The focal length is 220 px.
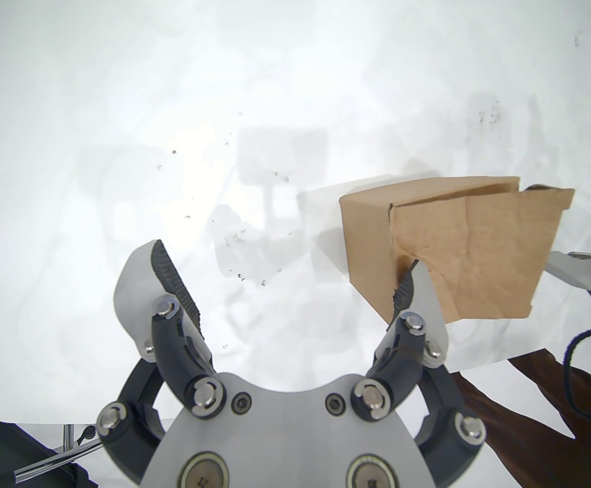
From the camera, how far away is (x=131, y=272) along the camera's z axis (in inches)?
3.11

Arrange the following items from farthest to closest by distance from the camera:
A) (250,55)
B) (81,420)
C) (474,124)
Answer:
(81,420)
(474,124)
(250,55)

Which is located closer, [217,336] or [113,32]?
[113,32]

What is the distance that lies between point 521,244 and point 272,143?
162mm

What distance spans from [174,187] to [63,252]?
11.1 centimetres

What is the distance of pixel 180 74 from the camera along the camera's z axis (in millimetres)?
148

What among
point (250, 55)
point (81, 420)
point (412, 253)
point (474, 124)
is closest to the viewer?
point (412, 253)

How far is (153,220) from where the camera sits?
6.85 inches

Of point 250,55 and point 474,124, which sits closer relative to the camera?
point 250,55

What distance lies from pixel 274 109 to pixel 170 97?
7.4 centimetres

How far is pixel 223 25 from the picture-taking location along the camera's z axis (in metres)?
0.142

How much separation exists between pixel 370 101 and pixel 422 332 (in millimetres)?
170

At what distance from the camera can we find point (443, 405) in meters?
0.068

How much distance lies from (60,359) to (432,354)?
0.311 m

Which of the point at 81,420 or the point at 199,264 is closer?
the point at 199,264

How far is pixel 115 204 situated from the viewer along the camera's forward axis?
0.549ft

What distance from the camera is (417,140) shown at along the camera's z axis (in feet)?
0.587

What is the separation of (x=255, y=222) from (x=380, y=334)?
17.4 centimetres

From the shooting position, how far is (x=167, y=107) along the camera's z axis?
0.502 feet

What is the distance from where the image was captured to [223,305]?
0.662 ft

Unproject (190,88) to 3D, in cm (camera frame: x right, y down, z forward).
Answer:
(-6.8, -11.3, 15.1)

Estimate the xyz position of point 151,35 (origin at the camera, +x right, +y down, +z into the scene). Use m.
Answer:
(-0.093, -0.145, 0.139)

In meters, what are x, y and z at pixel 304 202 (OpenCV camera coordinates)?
(0.014, -0.038, 0.183)
